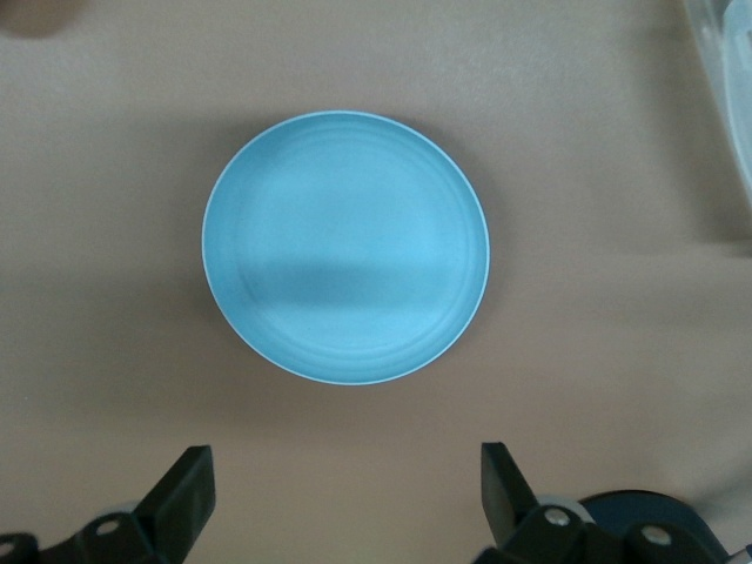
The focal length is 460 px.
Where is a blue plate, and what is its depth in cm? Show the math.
Location: (346, 234)
Edge pixels: (202, 247), (488, 247)
Apparent size = 488 - 202 = 286 px
True size ≈ 20.1 cm
Depth = focal length · true size / apparent size = 460 · 20.1 / 286 = 32.3 cm
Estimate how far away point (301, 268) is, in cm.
34.2
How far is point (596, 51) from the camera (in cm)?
28.0
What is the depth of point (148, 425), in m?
0.41
